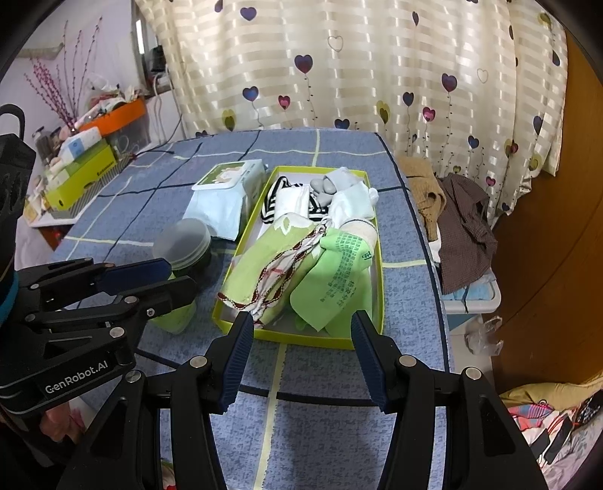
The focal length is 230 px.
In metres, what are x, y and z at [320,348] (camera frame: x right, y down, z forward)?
(0.019, 0.087, 0.206)

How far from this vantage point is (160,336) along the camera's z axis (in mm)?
214

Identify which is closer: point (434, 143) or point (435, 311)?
point (435, 311)

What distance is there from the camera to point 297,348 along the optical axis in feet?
0.677

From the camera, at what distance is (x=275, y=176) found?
36.8 cm

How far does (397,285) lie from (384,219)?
4.61 inches

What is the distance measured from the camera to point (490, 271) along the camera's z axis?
60.4cm

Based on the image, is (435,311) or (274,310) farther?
(435,311)

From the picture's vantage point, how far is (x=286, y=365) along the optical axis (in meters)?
0.195

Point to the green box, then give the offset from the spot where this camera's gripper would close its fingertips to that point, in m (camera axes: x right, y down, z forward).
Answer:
(372, 298), offset (0.070, 0.005, 0.090)

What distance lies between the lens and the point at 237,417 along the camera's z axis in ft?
0.532

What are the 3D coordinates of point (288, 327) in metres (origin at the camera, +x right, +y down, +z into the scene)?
(-0.012, 0.067, 0.212)

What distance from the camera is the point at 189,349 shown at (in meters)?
0.204

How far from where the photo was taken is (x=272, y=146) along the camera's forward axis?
0.516m

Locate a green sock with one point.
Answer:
(335, 279)

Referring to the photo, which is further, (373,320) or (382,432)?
(373,320)

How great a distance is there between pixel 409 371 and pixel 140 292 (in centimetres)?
13.1

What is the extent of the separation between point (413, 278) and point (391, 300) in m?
0.041

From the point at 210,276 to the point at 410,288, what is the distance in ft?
0.769
